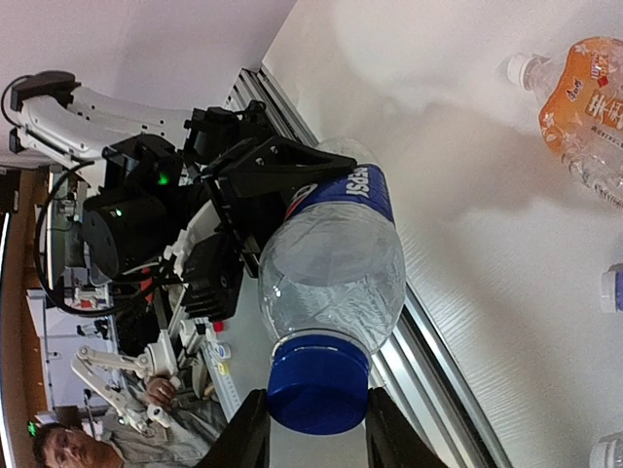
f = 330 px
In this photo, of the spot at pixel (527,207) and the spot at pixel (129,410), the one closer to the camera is the spot at pixel (527,207).
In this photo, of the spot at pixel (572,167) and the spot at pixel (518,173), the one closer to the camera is the spot at pixel (572,167).
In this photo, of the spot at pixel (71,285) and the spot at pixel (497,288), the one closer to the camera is the spot at pixel (497,288).
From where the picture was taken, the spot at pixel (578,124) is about eighteen centimetres away.
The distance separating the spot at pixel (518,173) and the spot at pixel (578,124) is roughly eight centimetres.
